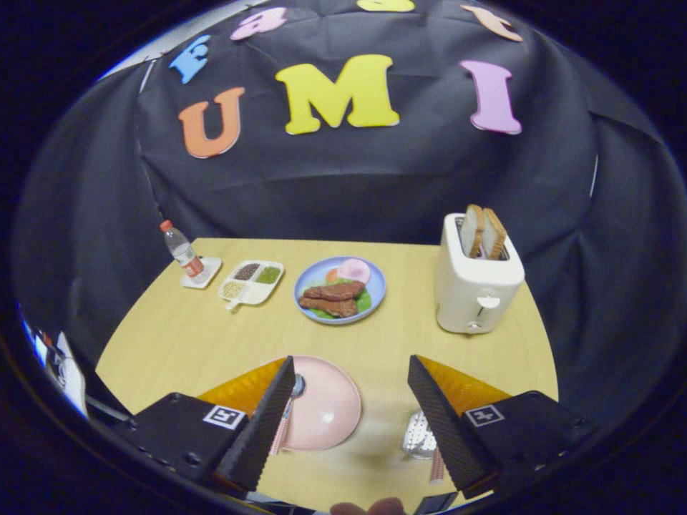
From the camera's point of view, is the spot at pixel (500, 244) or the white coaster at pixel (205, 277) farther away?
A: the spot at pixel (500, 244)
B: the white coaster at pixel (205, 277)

B

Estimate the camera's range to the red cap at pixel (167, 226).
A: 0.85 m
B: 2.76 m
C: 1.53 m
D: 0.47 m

D

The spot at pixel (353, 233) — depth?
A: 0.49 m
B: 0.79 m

B

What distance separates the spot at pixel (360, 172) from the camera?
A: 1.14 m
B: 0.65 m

B

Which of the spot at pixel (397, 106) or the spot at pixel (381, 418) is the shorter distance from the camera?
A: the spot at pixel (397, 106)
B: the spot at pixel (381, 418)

B

